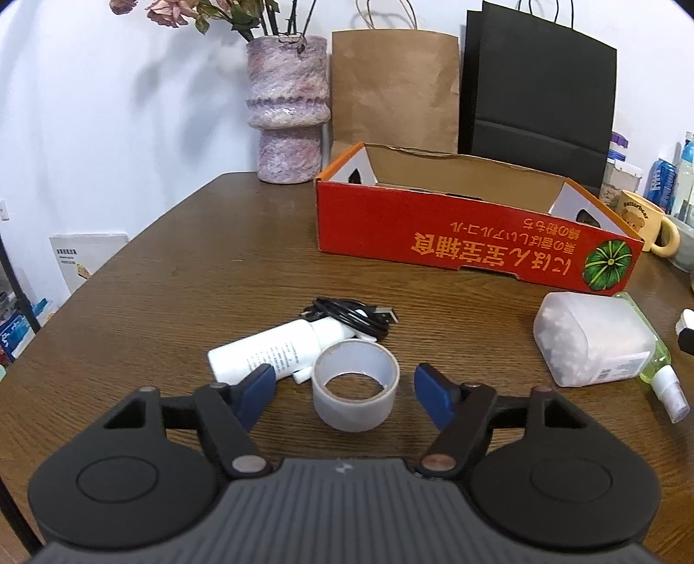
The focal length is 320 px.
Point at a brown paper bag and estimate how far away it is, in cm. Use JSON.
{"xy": [396, 83], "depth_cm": 43.0}
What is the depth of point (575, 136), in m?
0.378
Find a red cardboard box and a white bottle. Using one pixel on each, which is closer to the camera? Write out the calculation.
Red cardboard box: pixel (442, 210), depth ≈ 25.5 cm
White bottle: pixel (290, 347), depth ≈ 17.1 cm
Compare the depths: 17.1 < 25.5
Closer to the camera: white bottle
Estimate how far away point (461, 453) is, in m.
0.063
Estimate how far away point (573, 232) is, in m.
0.234
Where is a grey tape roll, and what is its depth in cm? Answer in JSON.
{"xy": [369, 359], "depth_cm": 18.0}
